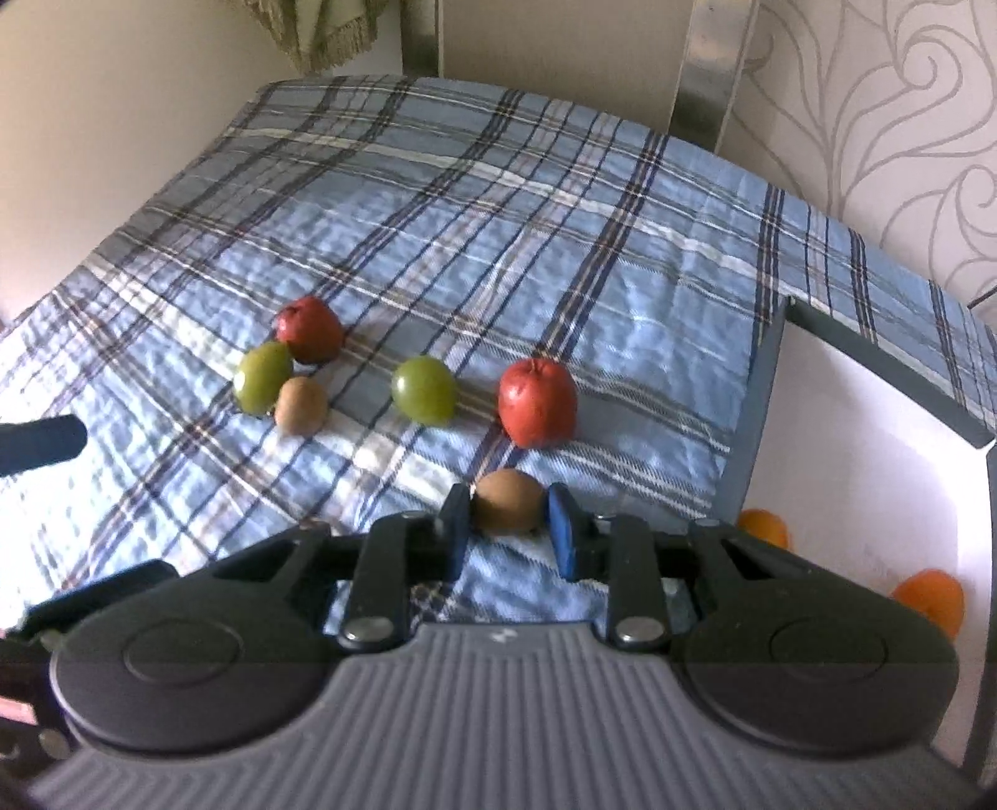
The red apple is approximately 31 mm in width.
Edge to edge, the green fruit spans 28 mm.
The actual distance between the brown kiwi at (508,508) and the green fruit at (424,390) is close to 64 mm.
In this photo, of the plaid-covered table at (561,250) and the green fruit, the more distant one is the plaid-covered table.
Seen from the camera, the red apple lies at a depth of 166 mm.
